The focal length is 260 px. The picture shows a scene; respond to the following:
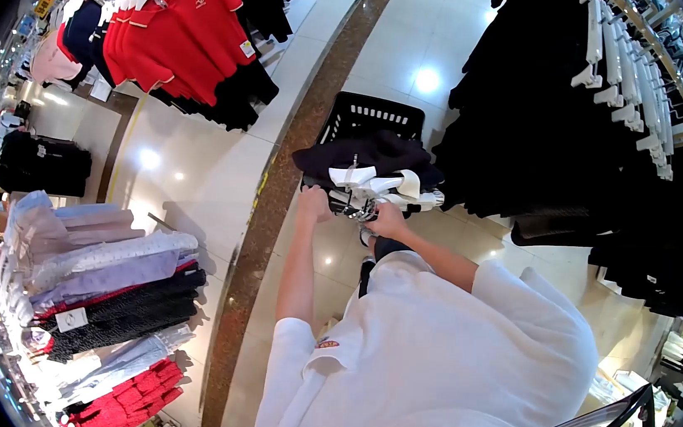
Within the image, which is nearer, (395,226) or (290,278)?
(290,278)

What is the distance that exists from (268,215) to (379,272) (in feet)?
3.287

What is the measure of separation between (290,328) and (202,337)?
5.274 feet

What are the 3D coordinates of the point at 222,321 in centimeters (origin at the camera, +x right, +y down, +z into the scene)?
(-80.9, 72.7, 148.8)

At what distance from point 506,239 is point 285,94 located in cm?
163.1

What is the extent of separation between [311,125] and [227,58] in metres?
0.652

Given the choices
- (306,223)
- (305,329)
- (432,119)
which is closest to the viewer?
(305,329)

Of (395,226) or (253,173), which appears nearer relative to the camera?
(395,226)

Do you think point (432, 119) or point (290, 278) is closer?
point (290, 278)

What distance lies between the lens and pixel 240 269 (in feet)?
4.795

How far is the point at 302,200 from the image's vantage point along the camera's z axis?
0.579 metres

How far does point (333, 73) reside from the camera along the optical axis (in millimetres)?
1446

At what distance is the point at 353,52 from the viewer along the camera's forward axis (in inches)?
55.61

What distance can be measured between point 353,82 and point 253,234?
110.4 centimetres

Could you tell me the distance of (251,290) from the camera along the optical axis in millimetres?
1475

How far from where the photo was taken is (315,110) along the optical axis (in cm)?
142.5

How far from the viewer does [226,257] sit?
1473 mm

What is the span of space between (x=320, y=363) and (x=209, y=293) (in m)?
1.473

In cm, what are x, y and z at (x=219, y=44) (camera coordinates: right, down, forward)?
(-49.3, -67.0, 77.1)

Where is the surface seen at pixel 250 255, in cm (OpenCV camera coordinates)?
(-55.8, 25.7, 148.4)

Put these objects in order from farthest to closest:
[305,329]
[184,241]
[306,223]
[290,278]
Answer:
[184,241], [306,223], [290,278], [305,329]

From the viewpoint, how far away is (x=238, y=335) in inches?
56.66

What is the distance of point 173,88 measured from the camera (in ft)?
2.687
